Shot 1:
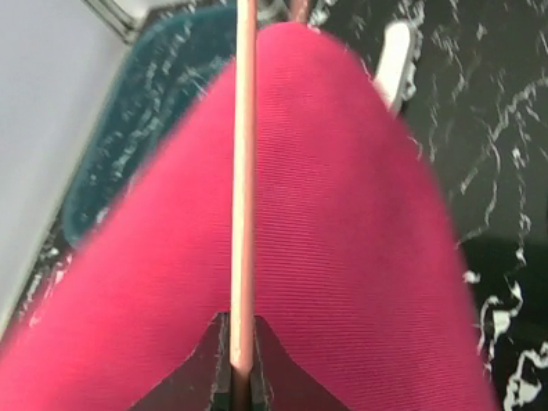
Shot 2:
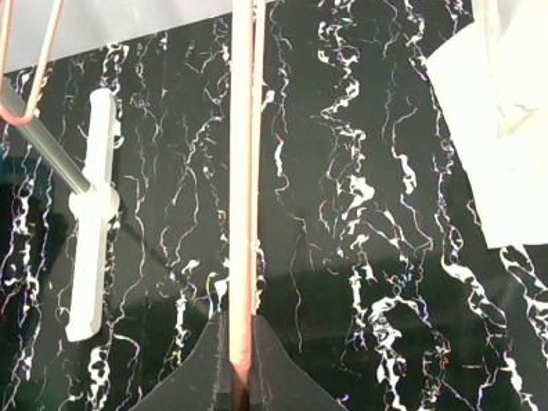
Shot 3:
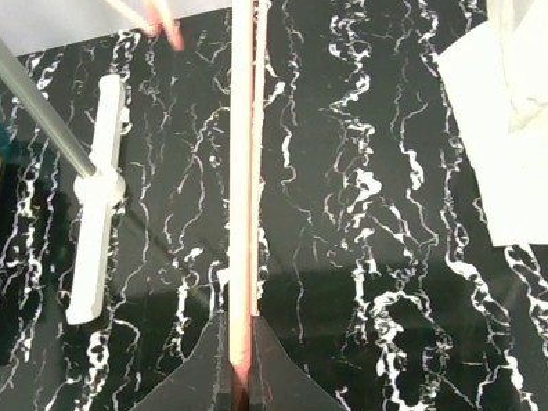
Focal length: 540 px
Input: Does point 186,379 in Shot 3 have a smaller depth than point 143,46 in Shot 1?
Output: yes
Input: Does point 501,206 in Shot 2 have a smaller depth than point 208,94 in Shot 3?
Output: yes
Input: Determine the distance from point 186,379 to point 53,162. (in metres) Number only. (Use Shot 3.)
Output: 0.719
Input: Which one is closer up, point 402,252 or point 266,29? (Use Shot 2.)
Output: point 402,252
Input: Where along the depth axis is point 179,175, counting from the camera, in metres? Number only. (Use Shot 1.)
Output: 0.181
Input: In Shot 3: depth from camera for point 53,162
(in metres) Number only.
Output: 0.743
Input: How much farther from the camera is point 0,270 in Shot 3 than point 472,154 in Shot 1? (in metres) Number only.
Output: 0.105
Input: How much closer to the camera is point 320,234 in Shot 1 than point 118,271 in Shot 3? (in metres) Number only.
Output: 0.430
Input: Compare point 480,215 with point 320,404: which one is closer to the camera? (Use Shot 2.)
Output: point 320,404
